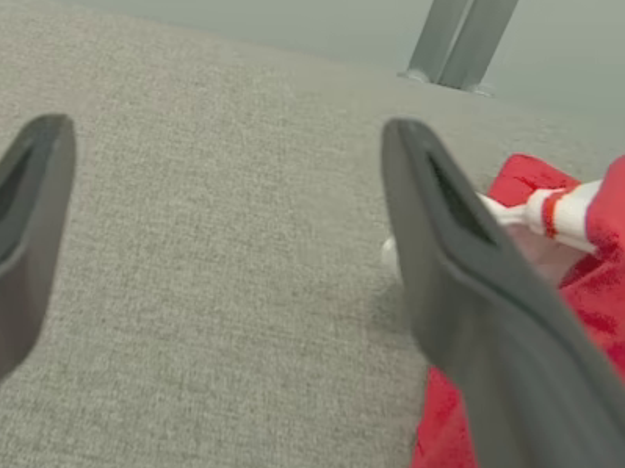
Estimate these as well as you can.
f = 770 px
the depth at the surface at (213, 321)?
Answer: about 261 mm
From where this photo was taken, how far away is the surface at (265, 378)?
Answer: about 251 mm
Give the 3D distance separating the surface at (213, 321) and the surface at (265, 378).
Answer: about 25 mm
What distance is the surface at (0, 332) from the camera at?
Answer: about 77 mm
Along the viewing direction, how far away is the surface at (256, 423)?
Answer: about 239 mm
